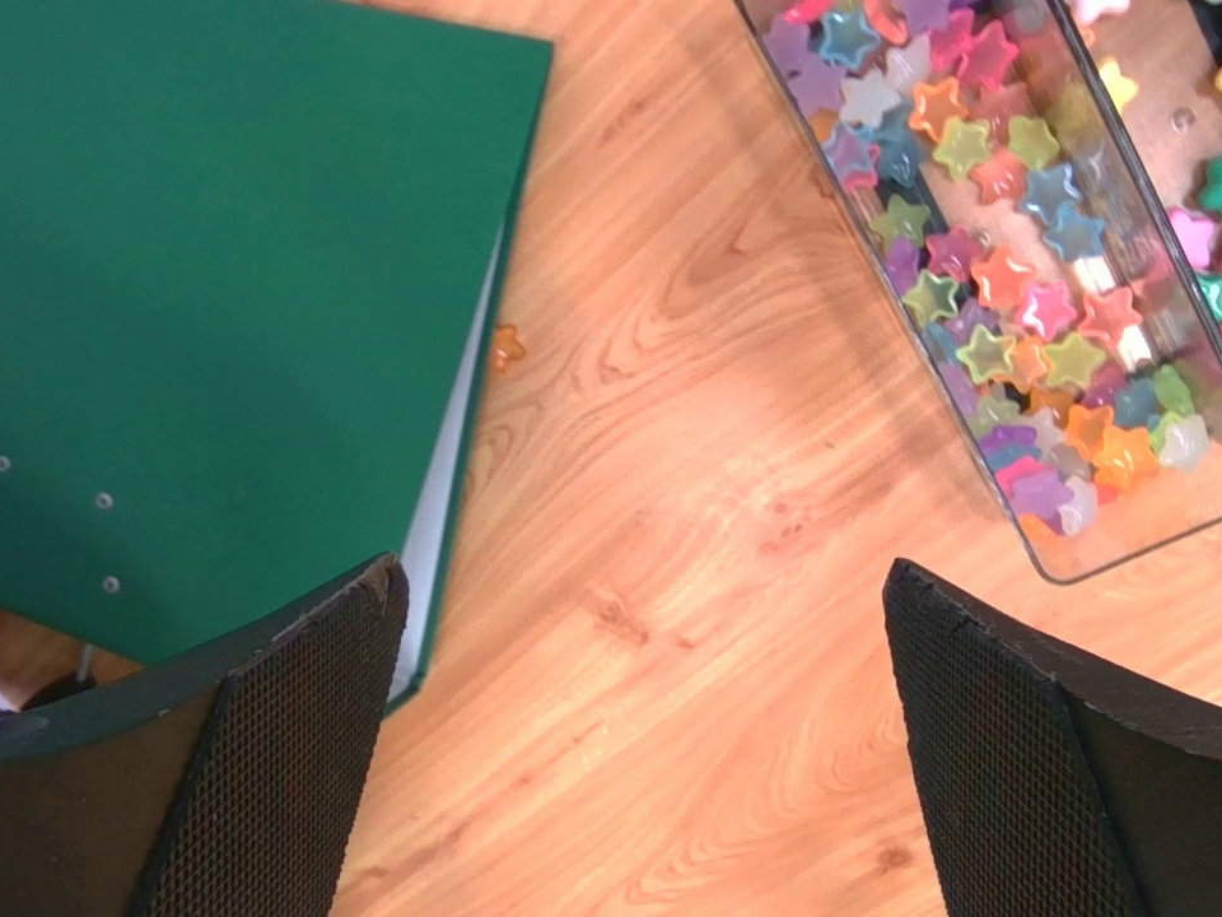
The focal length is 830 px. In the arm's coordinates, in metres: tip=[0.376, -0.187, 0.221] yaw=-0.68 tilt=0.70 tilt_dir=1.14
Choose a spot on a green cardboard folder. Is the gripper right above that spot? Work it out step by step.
Green cardboard folder: at (168, 240)
Going straight down, the gripper lands at: (749, 414)
Offset right in the image: about -0.237 m
Offset up in the image: about 0.071 m
Image right, in the arm's axes = (cos(yaw), sin(yaw)) = (cos(-0.68), sin(-0.68)) = (0.778, -0.629)
Image up, in the arm's axes = (-sin(yaw), cos(yaw)) = (0.629, 0.778)
Move = offset right * image right + offset up * image up = -0.237 * (0.778, -0.629) + 0.071 * (0.629, 0.778) = (-0.140, 0.204) m
New position = tip + move = (0.376, -0.187) + (-0.140, 0.204) = (0.236, 0.017) m
Distance to move = sqrt((-0.140)^2 + 0.204^2) = 0.247 m
Lined up (within 0.02 m)? 0.247 >= 0.02, so no
